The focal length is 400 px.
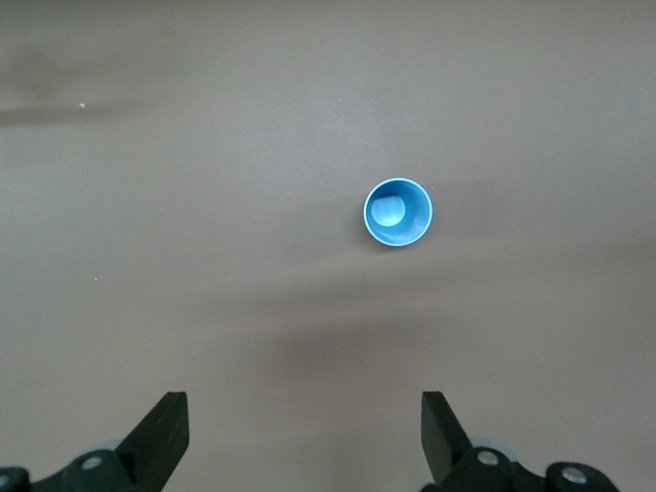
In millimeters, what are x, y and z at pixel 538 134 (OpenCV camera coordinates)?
(289, -161, 549)

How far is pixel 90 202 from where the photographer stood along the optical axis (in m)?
0.574

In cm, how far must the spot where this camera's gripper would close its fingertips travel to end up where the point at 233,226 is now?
44.2

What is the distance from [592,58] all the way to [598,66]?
12 millimetres

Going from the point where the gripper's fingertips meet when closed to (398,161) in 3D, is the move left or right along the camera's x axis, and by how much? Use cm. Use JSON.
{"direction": "right", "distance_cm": 10.4}

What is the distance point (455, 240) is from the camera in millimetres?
572

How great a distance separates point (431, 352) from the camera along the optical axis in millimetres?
596

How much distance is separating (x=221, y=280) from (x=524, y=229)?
445 mm

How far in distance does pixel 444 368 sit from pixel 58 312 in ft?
1.940

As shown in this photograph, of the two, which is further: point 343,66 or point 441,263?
point 441,263

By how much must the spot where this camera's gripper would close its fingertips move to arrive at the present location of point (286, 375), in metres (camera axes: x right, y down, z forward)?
(-0.058, 0.129, 0.442)

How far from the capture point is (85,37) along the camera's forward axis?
0.543 m

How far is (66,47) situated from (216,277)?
379 mm

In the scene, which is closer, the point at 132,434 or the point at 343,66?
the point at 132,434

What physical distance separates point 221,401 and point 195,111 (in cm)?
43.3

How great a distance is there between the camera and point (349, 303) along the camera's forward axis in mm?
588

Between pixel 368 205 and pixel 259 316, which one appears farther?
pixel 259 316

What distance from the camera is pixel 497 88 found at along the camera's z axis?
1.777 feet

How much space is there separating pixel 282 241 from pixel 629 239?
0.500 m

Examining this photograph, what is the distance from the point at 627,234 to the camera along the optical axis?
0.565 m

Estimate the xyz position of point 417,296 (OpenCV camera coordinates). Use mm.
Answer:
(127, 68, 584)

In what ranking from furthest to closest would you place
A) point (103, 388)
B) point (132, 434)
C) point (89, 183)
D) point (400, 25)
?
point (103, 388), point (89, 183), point (400, 25), point (132, 434)

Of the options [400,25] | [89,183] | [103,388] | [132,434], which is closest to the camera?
[132,434]

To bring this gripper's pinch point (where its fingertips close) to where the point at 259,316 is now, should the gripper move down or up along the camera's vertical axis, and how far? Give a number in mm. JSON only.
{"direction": "down", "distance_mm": 36}

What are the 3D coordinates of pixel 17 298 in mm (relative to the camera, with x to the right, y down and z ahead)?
(-475, 73, 597)

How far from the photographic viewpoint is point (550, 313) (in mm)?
583

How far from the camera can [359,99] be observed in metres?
0.547
